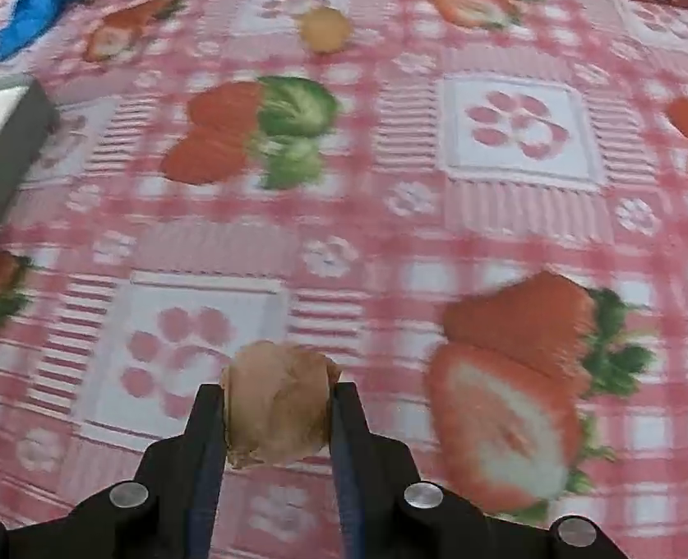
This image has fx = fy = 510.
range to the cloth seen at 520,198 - 19 centimeters.
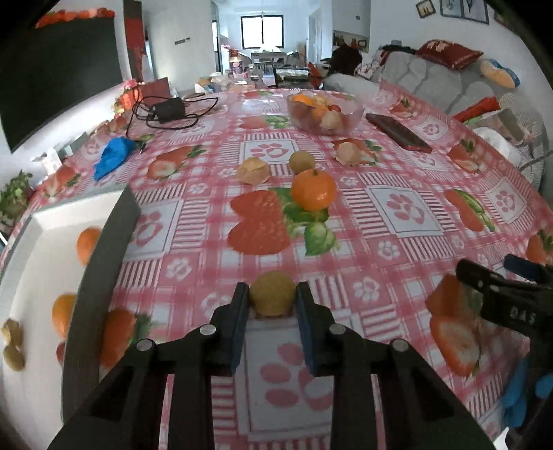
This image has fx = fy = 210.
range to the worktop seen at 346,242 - 15 centimeters.
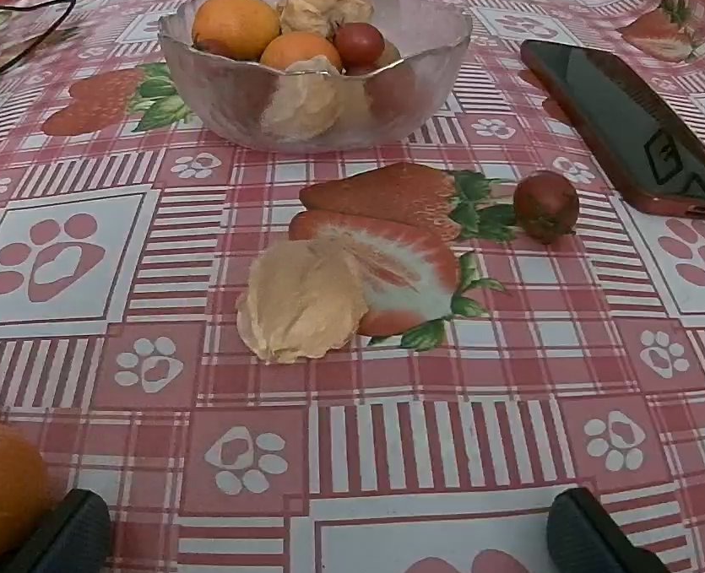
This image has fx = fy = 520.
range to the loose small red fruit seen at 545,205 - 16 centimeters.
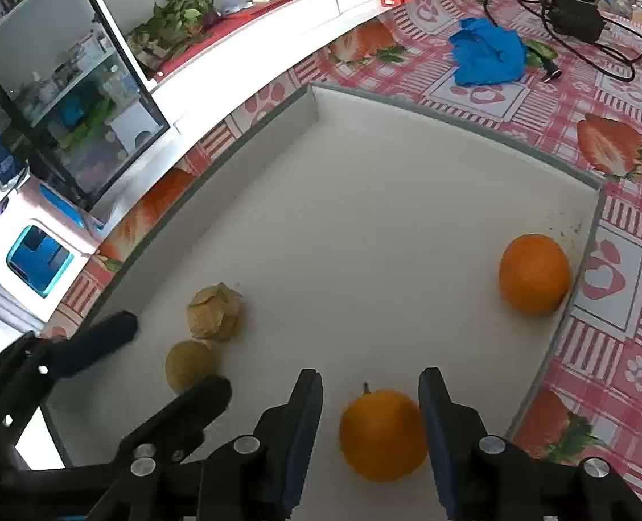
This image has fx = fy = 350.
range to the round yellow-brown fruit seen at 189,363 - 15 centimeters.
